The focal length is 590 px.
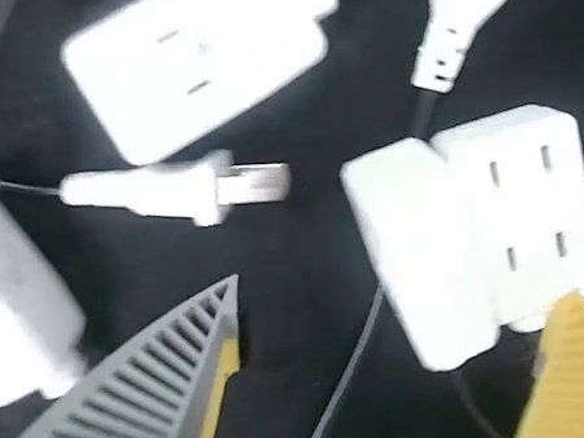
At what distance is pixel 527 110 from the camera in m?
0.14

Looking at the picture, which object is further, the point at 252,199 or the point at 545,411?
the point at 252,199

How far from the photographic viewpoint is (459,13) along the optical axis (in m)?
0.13

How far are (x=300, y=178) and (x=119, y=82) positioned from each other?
0.173 ft

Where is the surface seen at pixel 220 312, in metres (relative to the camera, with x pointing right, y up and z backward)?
(-0.014, -0.018, -0.113)

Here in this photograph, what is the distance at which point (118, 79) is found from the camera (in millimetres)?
118

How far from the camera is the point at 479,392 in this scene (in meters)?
0.17

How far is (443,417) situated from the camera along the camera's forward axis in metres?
0.18

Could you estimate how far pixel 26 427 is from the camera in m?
0.17

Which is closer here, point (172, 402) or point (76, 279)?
point (172, 402)

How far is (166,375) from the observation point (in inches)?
3.76

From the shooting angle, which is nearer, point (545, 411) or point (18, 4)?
point (545, 411)

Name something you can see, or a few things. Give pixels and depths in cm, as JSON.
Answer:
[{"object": "slim plug", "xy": [155, 191], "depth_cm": 13.3}, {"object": "single socket", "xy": [200, 44], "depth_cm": 11.9}, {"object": "double outlet block", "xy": [517, 204], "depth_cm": 13.5}]

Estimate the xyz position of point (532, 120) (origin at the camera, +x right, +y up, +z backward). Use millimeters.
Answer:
(54, 22, -133)

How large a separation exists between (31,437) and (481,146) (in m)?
0.10

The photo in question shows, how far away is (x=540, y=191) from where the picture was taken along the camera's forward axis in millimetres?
135

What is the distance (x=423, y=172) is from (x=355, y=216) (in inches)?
1.27

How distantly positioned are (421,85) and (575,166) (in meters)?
0.04
